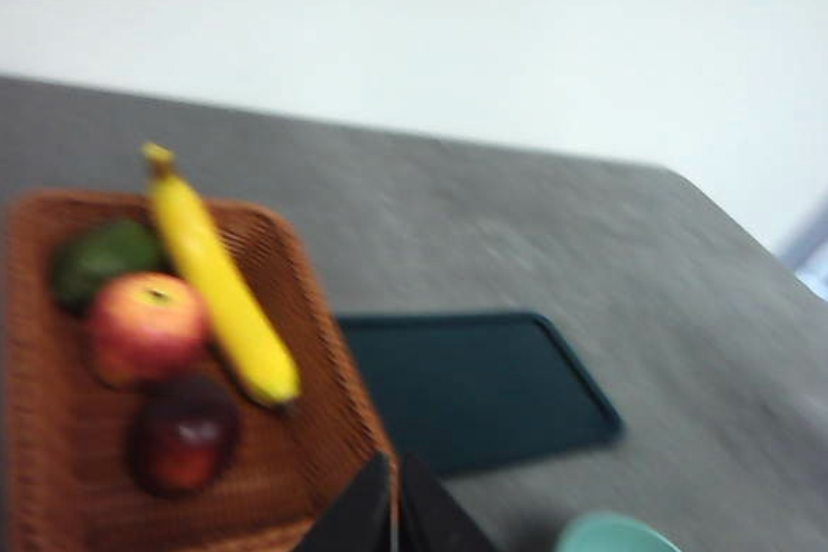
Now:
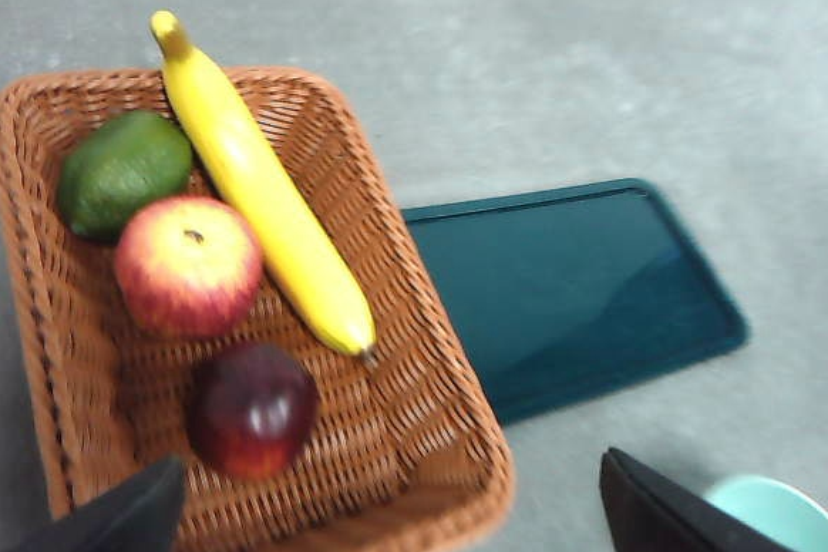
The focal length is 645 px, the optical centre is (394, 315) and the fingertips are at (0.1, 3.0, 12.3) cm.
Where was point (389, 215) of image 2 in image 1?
[317, 304]
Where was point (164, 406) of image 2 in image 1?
[108, 439]
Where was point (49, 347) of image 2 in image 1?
[21, 367]
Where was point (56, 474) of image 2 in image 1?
[12, 466]
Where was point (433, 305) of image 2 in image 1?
[348, 367]
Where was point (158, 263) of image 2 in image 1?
[122, 311]
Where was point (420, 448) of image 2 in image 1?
[328, 485]
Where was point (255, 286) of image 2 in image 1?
[199, 341]
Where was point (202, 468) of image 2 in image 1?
[135, 490]
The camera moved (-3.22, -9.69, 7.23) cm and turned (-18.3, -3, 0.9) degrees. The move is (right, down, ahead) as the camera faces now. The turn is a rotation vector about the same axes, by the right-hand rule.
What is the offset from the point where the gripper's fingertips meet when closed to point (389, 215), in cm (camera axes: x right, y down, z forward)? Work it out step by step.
Match in image 1: (317, 304)
Lens distortion: small
Corrected for the turn = (317, 304) rotated by (18.3, 3, -0.9) degrees = (346, 91)
Disparity in y = 91 − 215 = -124 px
Pixels from centre = 91 − 315 = -224 px
Depth = (focal length × move down − pixels from centre × move ahead) / disparity = (645 × (-9.69) − (-224) × 7.23) / (-124) = (-6250.05 − (-1619.52)) / (-124) = -4630.53 / (-124) = 37.3 cm
Right of the camera = (x − centre x) × depth / focal length = (389 − 394) × 37.3 / 645 = -0.3 cm
Down from the camera = (y − centre y) × depth / focal length = (215 − 315) × 37.3 / 645 = -5.8 cm
Offset = (right, down, depth) − fingertips = (-0.3, -5.8, 37.3) − (0.1, 3.0, 12.3) = (-0.4, -8.8, 25.0) cm
Between the fingers? no
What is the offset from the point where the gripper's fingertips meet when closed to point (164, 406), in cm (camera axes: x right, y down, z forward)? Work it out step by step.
Match in image 1: (108, 439)
Lens distortion: small
Corrected for the turn = (108, 439) rotated by (18.3, 3, -0.9) degrees = (151, 235)
Disparity in y = 235 − 406 = -171 px
Pixels from centre = 235 − 315 = -80 px
Depth = (focal length × move down − pixels from centre × move ahead) / disparity = (645 × (-9.69) − (-80) × 7.23) / (-171) = (-6250.05 − (-578.4)) / (-171) = -5671.65 / (-171) = 33.2 cm
Right of the camera = (x − centre x) × depth / focal length = (164 − 394) × 33.2 / 645 = -11.8 cm
Down from the camera = (y − centre y) × depth / focal length = (406 − 315) × 33.2 / 645 = 4.7 cm
Offset = (right, down, depth) − fingertips = (-11.8, 4.7, 33.2) − (0.1, 3.0, 12.3) = (-11.9, 1.7, 20.9) cm
Between the fingers? no
